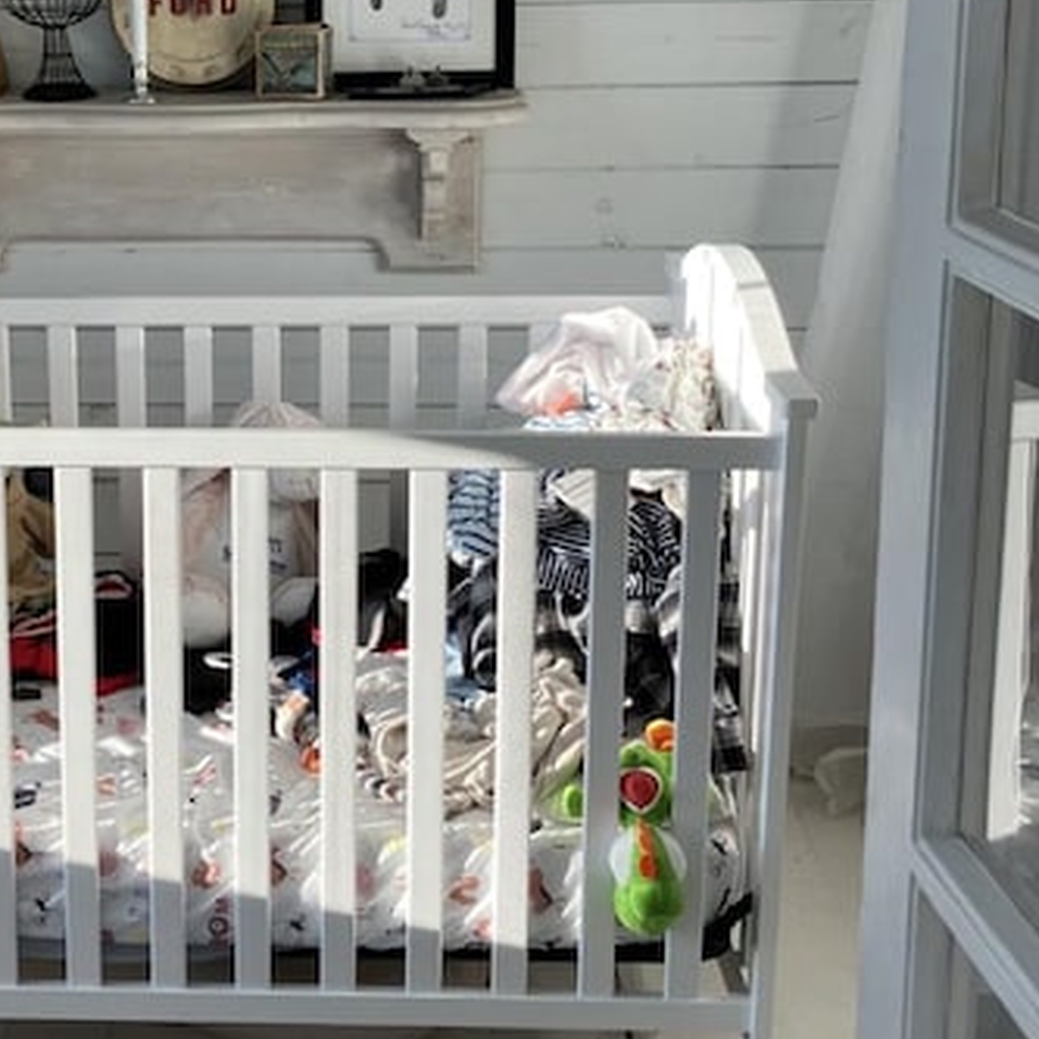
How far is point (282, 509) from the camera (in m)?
3.078
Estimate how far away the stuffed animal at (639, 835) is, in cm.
250.0
